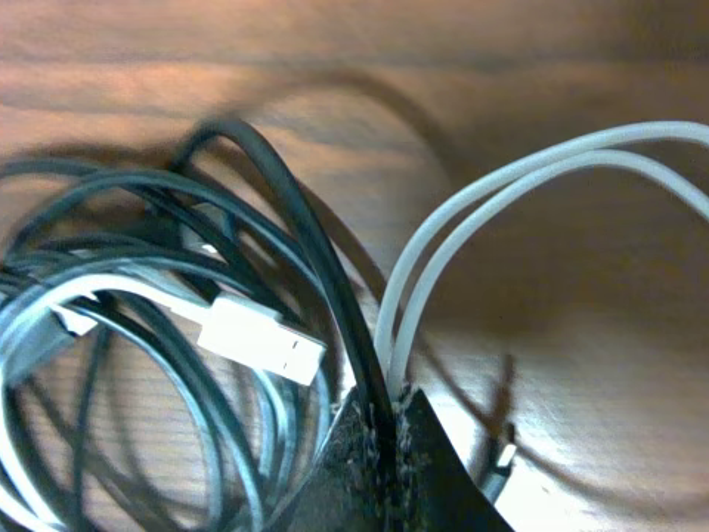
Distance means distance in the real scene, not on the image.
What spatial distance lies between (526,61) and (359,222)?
0.180ft

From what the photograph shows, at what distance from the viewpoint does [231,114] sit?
130mm

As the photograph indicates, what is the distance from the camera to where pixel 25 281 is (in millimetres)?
136

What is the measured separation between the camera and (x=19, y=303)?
13.4cm

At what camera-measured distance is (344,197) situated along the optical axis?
0.124 meters

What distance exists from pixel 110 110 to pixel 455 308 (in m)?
0.112

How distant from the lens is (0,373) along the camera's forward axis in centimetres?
14.0

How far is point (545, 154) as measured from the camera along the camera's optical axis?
10.7 centimetres

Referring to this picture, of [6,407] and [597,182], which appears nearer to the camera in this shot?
[597,182]

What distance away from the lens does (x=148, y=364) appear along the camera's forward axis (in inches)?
5.65

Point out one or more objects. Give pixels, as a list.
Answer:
- black cable (296, 215)

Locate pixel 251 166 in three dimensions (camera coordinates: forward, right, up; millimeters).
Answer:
(129, -27, 27)

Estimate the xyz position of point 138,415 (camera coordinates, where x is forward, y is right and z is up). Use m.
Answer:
(0.146, -0.065, -0.045)

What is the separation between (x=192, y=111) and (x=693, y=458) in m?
0.153

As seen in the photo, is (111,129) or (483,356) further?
(111,129)

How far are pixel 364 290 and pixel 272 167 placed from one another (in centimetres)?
3.8

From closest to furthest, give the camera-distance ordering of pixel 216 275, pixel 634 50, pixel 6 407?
pixel 634 50
pixel 216 275
pixel 6 407

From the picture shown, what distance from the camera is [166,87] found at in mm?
134
